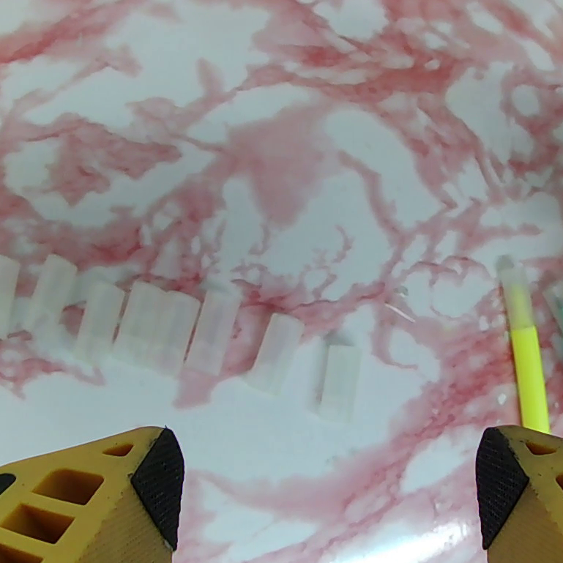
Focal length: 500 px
### Seen from the wrist camera, if the arm fetches the pen cap @ (513, 279) and brings it back to the gripper's starting point, is the trip back a move to the left?
yes

### Would turning the camera to the right make the pen cap @ (513, 279) drift toward the edge of the frame?
no

